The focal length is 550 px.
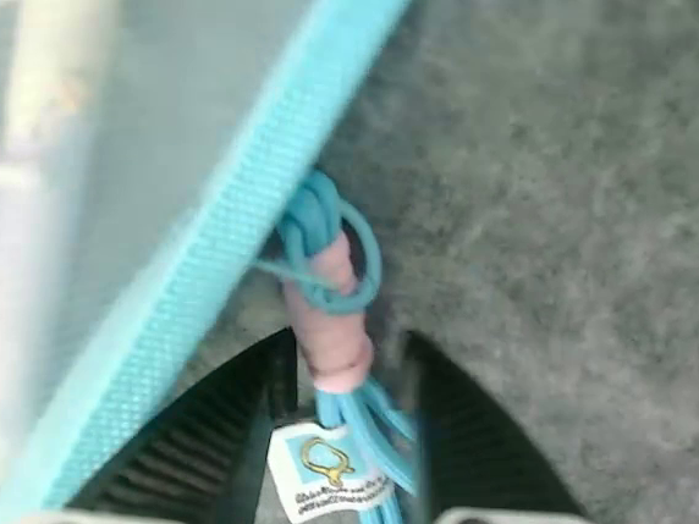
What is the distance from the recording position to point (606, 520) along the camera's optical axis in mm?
155

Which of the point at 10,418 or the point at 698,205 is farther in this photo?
the point at 10,418

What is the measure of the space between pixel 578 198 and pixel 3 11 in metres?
0.118

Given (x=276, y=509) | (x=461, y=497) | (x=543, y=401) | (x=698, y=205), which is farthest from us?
(x=276, y=509)

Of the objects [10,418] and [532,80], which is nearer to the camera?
[532,80]

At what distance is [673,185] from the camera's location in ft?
0.357

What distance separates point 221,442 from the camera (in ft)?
0.303

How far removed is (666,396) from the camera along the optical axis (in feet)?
0.438

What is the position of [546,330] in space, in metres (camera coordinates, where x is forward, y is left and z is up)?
(0.126, -0.044, -0.015)

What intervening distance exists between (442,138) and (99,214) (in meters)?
0.072

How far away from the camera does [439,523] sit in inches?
3.07

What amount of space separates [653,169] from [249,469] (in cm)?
9.3

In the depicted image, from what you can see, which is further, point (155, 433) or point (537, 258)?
point (537, 258)

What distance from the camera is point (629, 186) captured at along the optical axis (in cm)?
10.9

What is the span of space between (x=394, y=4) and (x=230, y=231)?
47 mm

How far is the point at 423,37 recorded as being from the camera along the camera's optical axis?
0.318 ft

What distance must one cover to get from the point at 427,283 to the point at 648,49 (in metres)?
0.059

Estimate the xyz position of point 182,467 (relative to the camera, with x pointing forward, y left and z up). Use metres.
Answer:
(0.086, 0.026, -0.032)

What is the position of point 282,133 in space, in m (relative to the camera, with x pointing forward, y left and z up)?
(0.092, 0.011, 0.021)

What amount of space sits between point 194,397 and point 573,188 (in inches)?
3.24

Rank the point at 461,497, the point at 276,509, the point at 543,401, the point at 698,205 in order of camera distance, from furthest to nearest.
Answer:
1. the point at 276,509
2. the point at 543,401
3. the point at 698,205
4. the point at 461,497

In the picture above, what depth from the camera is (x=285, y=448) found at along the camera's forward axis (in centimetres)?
14.2

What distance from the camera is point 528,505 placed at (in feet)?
0.273
